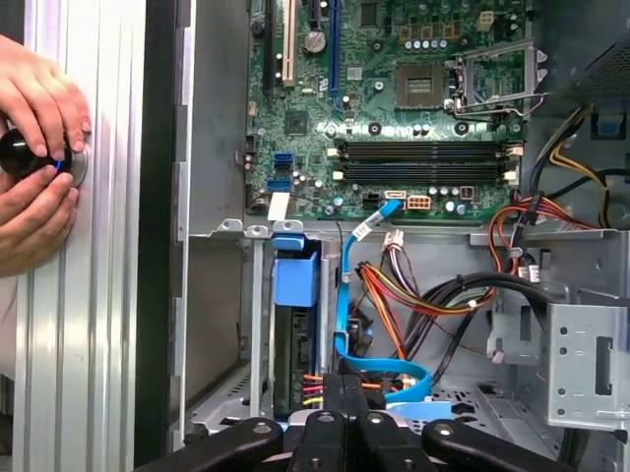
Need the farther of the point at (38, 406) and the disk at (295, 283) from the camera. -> The point at (38, 406).
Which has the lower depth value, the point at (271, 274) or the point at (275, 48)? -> The point at (271, 274).
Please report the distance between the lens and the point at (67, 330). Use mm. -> 427 mm.
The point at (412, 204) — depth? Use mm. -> 338 mm.
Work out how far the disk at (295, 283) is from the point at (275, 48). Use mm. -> 251 mm.
